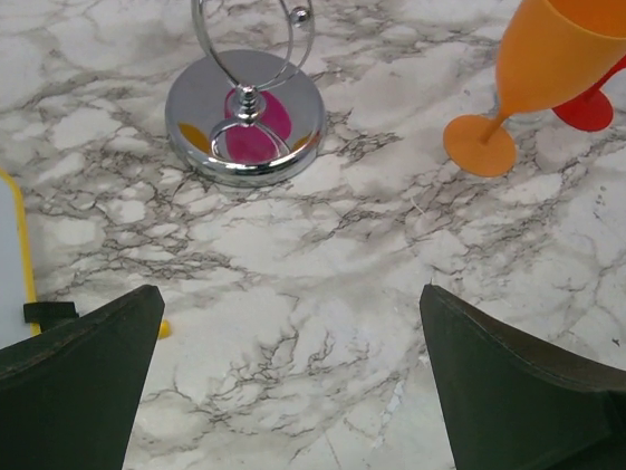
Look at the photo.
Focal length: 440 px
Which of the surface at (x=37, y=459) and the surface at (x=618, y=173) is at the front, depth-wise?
the surface at (x=37, y=459)
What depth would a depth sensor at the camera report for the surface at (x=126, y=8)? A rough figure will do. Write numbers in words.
four hundred fifty-eight millimetres
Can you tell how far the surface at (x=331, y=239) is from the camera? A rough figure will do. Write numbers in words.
three hundred seventy-two millimetres
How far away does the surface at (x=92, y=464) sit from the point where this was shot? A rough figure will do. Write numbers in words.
one hundred one millimetres
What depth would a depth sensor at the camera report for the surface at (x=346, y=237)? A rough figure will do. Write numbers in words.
three hundred seventy-five millimetres
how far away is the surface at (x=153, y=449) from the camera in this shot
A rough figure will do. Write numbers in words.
two hundred eighty-eight millimetres
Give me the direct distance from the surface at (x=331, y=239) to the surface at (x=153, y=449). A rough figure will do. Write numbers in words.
two hundred four millimetres
